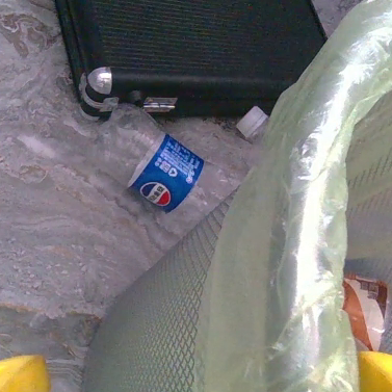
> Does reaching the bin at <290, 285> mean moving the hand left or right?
Hmm, right.
